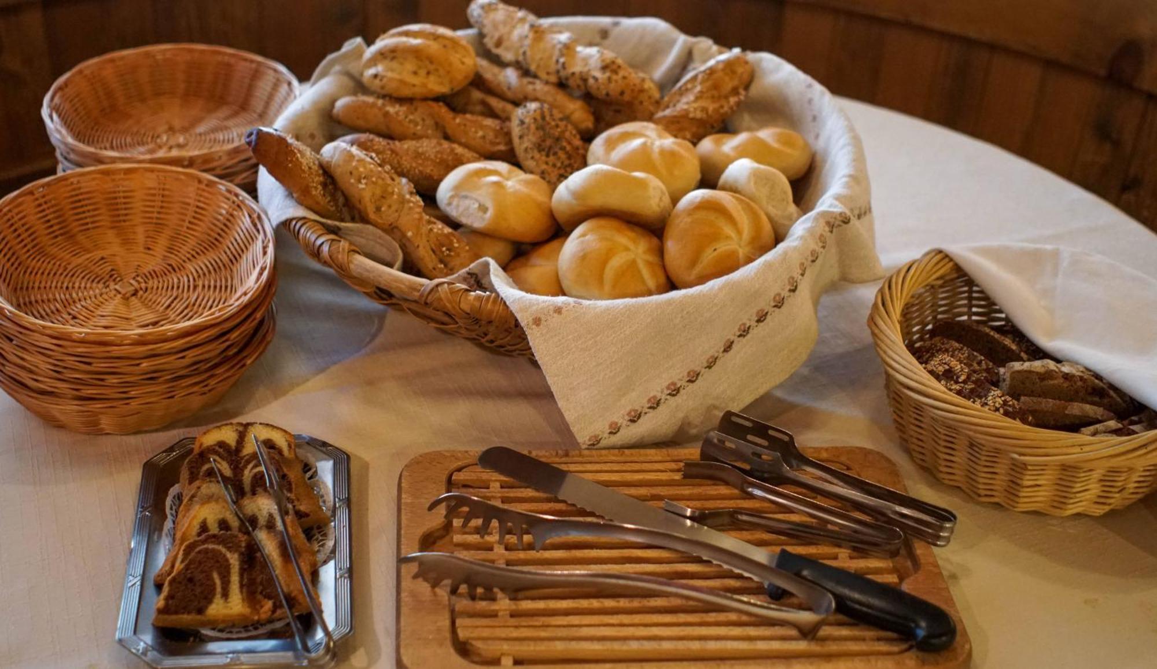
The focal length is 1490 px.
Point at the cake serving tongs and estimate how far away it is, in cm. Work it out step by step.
Pixel: (825, 480)
Opposite edges: (707, 434), (952, 529)
Size in the image = √((952 - 707)² + (529 - 434)²) = 263 px
True size ≈ 18.0 cm
Distance = focal length × true size / size in the image = 1490 × 18.0 / 263 = 102.0 cm
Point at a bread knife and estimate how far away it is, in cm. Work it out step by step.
Pixel: (814, 570)
Opposite edges: (481, 452), (953, 633)
Size in the image = √((953 - 481)² + (633 - 452)²) = 506 px
True size ≈ 31.6 cm
Distance = focal length × true size / size in the image = 1490 × 31.6 / 506 = 93.1 cm
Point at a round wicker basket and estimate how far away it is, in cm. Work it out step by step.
Pixel: (168, 109)
Opposite edges: (43, 116), (295, 95)
Size in the image = √((295 - 43)² + (116 - 95)²) = 253 px
True size ≈ 25.1 cm
Distance = focal length × true size / size in the image = 1490 × 25.1 / 253 = 147.8 cm
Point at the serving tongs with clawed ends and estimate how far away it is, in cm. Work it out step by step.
Pixel: (578, 580)
Opposite edges: (398, 559), (818, 625)
Size in the image = √((818 - 398)² + (625 - 559)²) = 425 px
True size ≈ 26.1 cm
Distance = focal length × true size / size in the image = 1490 × 26.1 / 425 = 91.5 cm
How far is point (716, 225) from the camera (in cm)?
108.6
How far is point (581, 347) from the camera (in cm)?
102.0
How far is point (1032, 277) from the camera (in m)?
1.13
